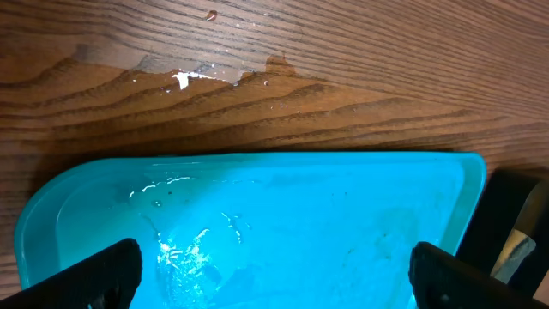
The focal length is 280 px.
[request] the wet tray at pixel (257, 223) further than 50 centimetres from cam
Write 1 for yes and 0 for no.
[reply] 0
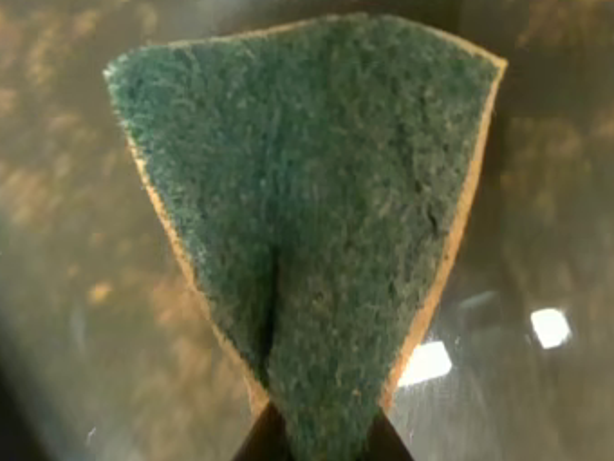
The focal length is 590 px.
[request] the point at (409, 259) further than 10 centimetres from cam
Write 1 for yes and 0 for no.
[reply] 0
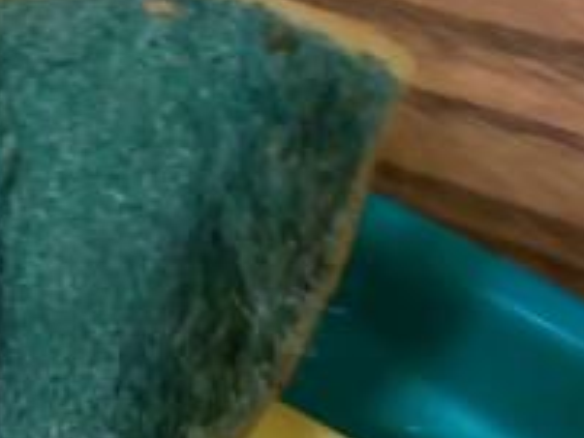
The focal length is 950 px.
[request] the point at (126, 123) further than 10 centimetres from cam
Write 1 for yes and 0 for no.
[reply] 0
